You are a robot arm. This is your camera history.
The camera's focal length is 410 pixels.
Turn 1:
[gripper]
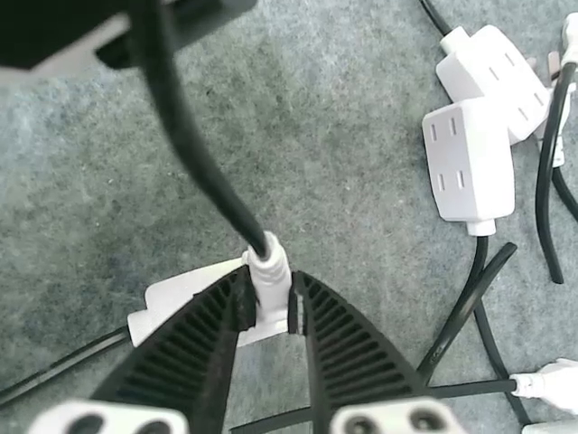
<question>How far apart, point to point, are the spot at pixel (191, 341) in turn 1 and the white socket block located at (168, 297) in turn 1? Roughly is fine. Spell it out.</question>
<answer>two inches</answer>
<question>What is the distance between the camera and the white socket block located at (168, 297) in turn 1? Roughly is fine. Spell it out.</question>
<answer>five inches</answer>
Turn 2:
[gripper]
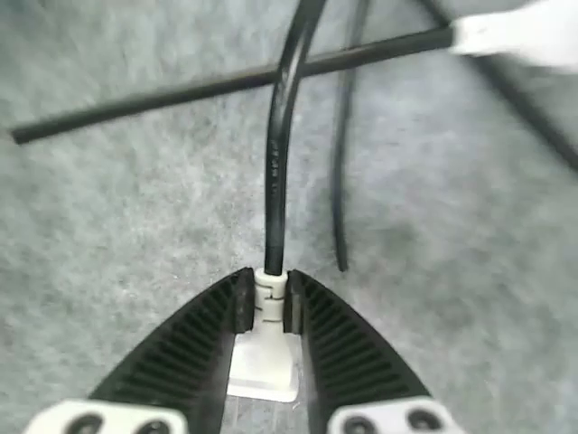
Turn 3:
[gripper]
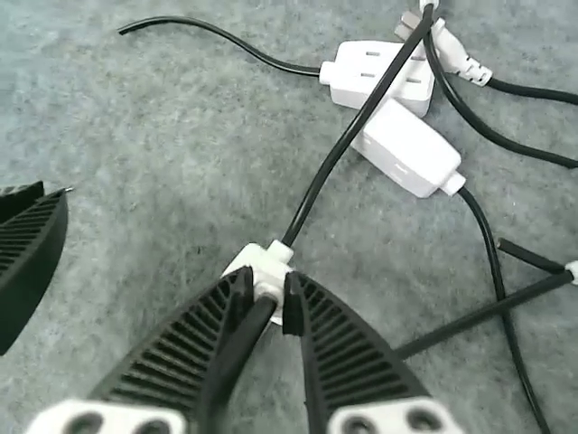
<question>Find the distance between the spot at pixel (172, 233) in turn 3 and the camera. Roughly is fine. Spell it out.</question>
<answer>nine inches</answer>
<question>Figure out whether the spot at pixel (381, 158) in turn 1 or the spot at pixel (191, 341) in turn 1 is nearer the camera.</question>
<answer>the spot at pixel (191, 341) in turn 1</answer>
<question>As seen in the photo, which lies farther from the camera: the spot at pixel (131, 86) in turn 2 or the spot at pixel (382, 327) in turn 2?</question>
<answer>the spot at pixel (382, 327) in turn 2</answer>
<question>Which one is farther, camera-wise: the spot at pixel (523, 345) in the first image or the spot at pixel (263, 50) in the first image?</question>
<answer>the spot at pixel (523, 345) in the first image</answer>
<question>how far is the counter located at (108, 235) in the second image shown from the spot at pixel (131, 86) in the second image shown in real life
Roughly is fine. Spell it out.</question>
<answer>two inches</answer>
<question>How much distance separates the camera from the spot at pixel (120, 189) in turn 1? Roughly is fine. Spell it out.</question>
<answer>six inches</answer>
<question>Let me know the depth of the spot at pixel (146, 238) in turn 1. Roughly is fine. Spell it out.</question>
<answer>six inches</answer>
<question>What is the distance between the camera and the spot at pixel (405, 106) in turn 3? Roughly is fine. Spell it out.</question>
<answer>eight inches</answer>
